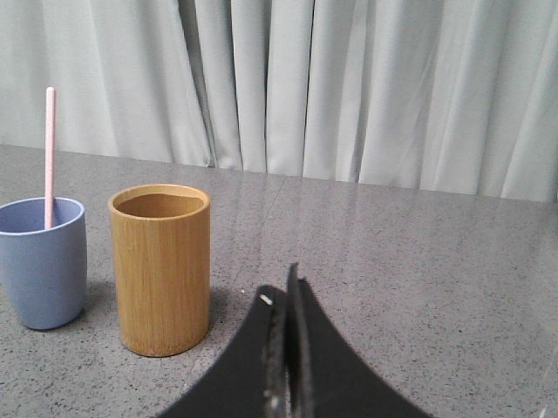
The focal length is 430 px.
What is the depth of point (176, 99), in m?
0.842
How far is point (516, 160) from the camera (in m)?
0.759
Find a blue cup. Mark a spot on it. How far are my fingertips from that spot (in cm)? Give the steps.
Where the fingertips would meet: pixel (287, 316), depth ~ 11.7 cm
Blue cup: pixel (44, 261), depth ~ 36.3 cm
Forward = object depth - fingertip depth = 36.3 - 11.7 = 24.6 cm
Right of the fingertips ~ -19.8 cm
Down from the fingertips ~ 2.1 cm
Straight-line distance = sqrt(forward**2 + right**2 + down**2) = sqrt(24.6**2 + (-19.8)**2 + 2.1**2) = 31.6 cm
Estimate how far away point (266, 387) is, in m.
0.069
